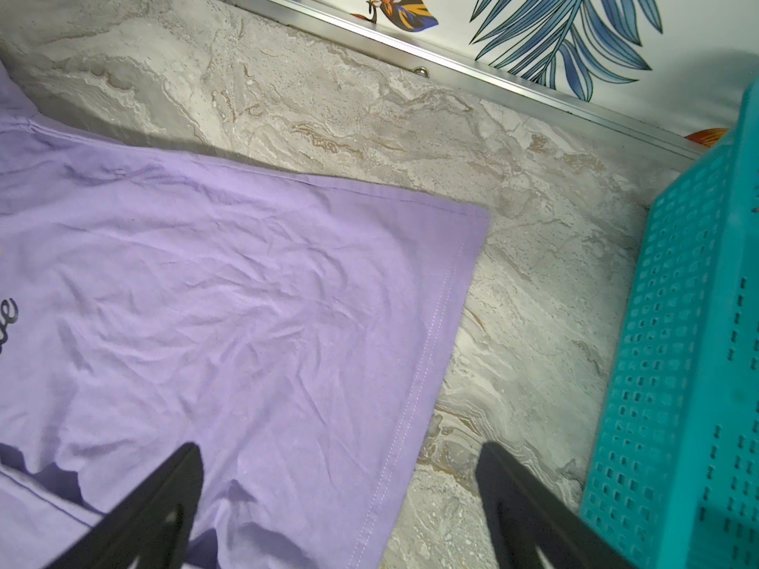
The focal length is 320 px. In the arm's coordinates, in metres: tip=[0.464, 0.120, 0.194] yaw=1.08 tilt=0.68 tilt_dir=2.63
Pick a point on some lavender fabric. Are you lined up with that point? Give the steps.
Lavender fabric: pixel (147, 300)
Spot straight below the gripper: (342, 393)
Gap right in the picture ≈ -0.175 m
Gap up in the picture ≈ 0.072 m
Picture right, in the arm's axes = (cos(yaw), sin(yaw)) = (cos(1.08), sin(1.08)) = (0.471, 0.882)
Picture up, in the arm's axes = (-sin(yaw), cos(yaw)) = (-0.882, 0.471)
Move = gap right × picture right + gap up × picture up = -0.175 × (0.471, 0.882) + 0.072 × (-0.882, 0.471) = (-0.146, -0.120) m
Target = tip + move = (0.464, 0.120) + (-0.146, -0.120) = (0.318, 0.000) m
Length of the move = √((-0.146)² + (-0.120)²) = 0.189 m
Lined up (within 0.02 m)? 0.189 ≥ 0.02, so no
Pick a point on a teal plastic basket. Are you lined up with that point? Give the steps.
Teal plastic basket: pixel (700, 411)
Spot straight below the gripper: (342, 393)
Gap right in the picture ≈ 0.187 m
Gap up in the picture ≈ 0.002 m
Picture right, in the arm's axes = (cos(yaw), sin(yaw)) = (cos(1.08), sin(1.08)) = (0.471, 0.882)
Picture up, in the arm's axes = (-sin(yaw), cos(yaw)) = (-0.882, 0.471)
Move = gap right × picture right + gap up × picture up = 0.187 × (0.471, 0.882) + 0.002 × (-0.882, 0.471) = (0.086, 0.166) m
Target = tip + move = (0.464, 0.120) + (0.086, 0.166) = (0.550, 0.286) m
Length of the move = √(0.086² + 0.166²) = 0.187 m
Lined up (within 0.02 m)? 0.187 ≥ 0.02, so no
